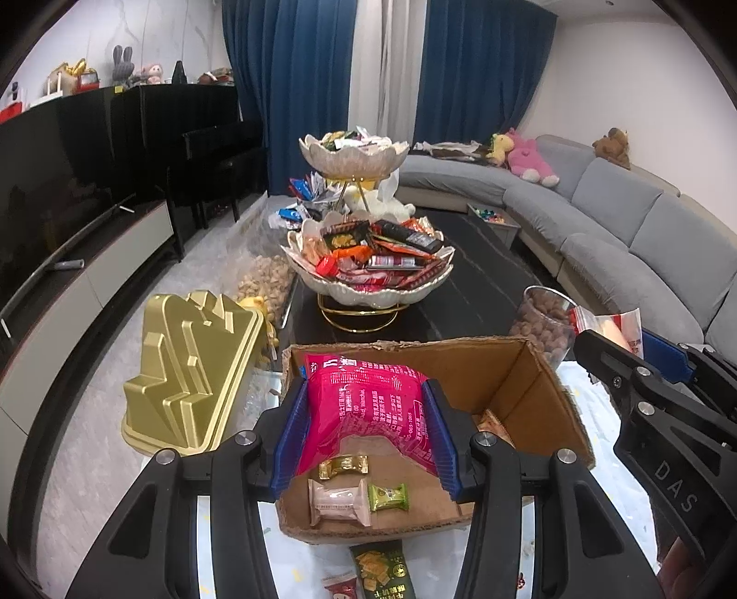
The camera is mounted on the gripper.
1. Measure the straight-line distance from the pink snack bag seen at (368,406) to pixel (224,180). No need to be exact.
Approximately 1.9 metres.
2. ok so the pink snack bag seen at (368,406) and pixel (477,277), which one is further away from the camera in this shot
Pixel (477,277).
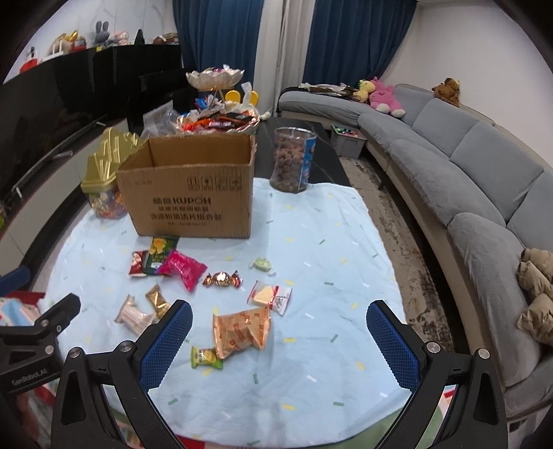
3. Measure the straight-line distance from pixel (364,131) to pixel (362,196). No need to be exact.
Approximately 0.7 metres.
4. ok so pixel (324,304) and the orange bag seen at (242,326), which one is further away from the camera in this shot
Pixel (324,304).
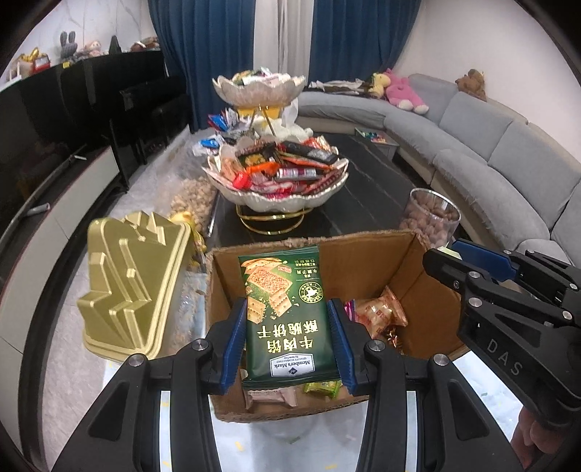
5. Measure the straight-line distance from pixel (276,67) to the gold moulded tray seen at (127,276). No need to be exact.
Approximately 2.4 metres.
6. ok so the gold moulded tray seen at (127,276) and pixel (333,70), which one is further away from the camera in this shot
Pixel (333,70).
